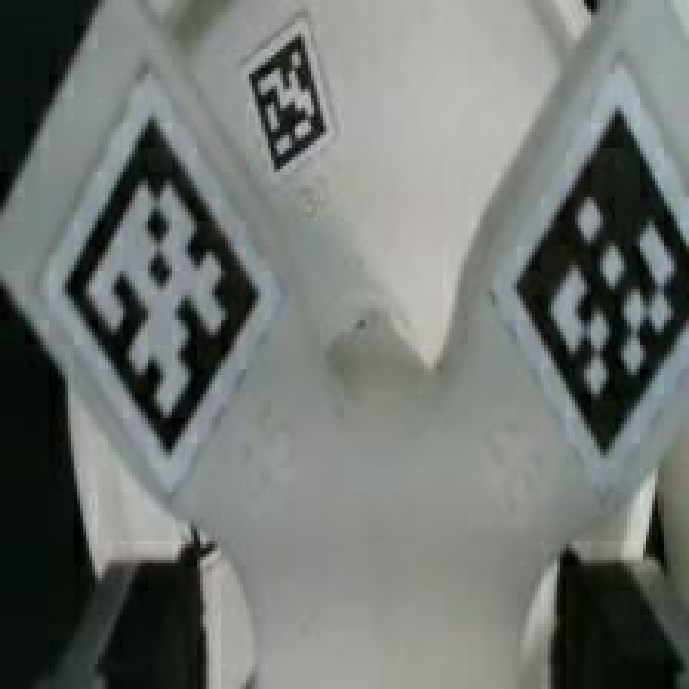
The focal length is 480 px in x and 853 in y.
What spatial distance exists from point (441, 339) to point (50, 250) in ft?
0.432

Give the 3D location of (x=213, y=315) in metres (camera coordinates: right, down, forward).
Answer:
(-0.019, -0.002, 0.068)

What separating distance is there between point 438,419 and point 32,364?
175mm

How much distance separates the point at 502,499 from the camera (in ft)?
0.231

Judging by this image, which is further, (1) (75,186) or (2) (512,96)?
(2) (512,96)

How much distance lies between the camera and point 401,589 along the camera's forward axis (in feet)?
0.236

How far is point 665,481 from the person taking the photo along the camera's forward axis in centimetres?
17.4

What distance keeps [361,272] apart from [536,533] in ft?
0.359

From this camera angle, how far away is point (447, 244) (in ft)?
0.566

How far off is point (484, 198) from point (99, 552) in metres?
0.153

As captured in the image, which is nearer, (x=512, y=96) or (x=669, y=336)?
(x=669, y=336)

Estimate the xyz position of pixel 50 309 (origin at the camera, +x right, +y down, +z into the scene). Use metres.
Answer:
(-0.042, -0.002, 0.068)

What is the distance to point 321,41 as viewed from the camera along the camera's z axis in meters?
0.166

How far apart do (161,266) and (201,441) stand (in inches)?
0.59

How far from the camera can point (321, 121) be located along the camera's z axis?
16.9 centimetres

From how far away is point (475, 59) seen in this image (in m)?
0.165

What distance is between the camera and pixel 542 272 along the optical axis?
67 millimetres

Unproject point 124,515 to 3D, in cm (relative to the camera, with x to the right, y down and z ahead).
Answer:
(-8.2, 3.6, 17.9)

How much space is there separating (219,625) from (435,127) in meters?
0.132

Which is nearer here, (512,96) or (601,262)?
(601,262)

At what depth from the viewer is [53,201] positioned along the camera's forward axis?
2.61 inches
